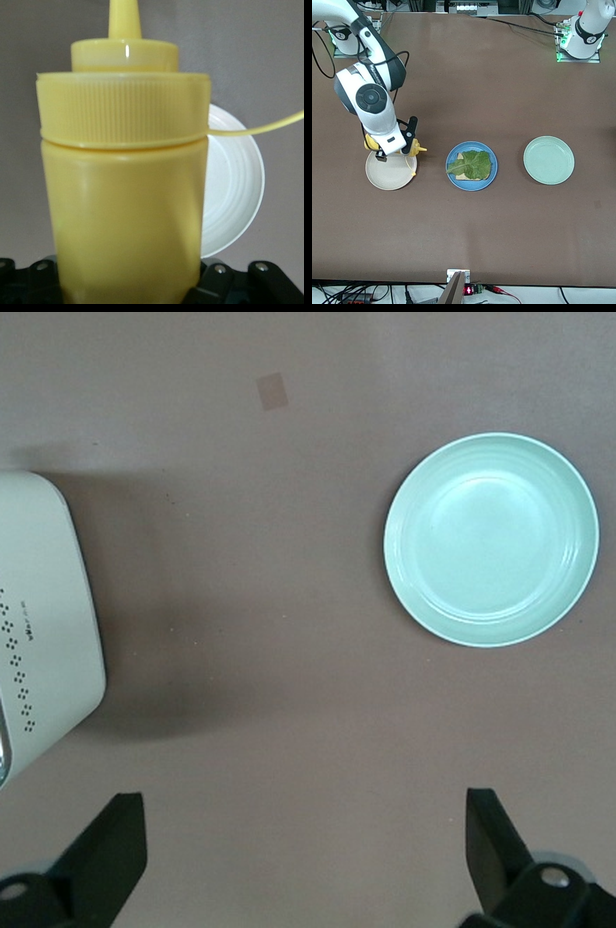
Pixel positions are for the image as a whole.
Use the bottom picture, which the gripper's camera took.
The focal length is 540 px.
Should the TCP slide left or right to align with the pale green plate located at (491, 539)? Use a full sentence.
With the gripper as reference, the pale green plate located at (491, 539) sits to the right.
To aim straight at the pale green plate located at (491, 539), how far up or down in the end effector's frame should the gripper travel (centimeters)? Use a full sentence.
Relative to where the jaws point in the wrist view, the pale green plate located at (491, 539) is 8.7 cm up.
Could you work out how far sideways the hand needs to shift to line up with the toaster located at (17, 636) (centimeters)? Use a full sentence.
Seen from the wrist camera, the toaster located at (17, 636) is offset from the fingertips by 23.7 cm left.
Along the tool's pointing axis, how far past the tip is the toaster located at (17, 636) (centimeters)? Use a full sentence.
Projected onto the approach axis, the distance from the fingertips to the toaster located at (17, 636) comes to 24.6 cm.
please estimate depth for the pale green plate located at (491, 539)
Answer in centimeters. Use a full sentence.
Relative to the camera, the pale green plate located at (491, 539) sits at a depth of 52.0 cm.
Find how much the toaster located at (17, 636) is above or below the end effector axis, per the wrist camera. Answer in centimeters. Use a full sentence.
On the wrist cam picture, the toaster located at (17, 636) is away from where the fingers aim, vertically, by 1.2 cm up.
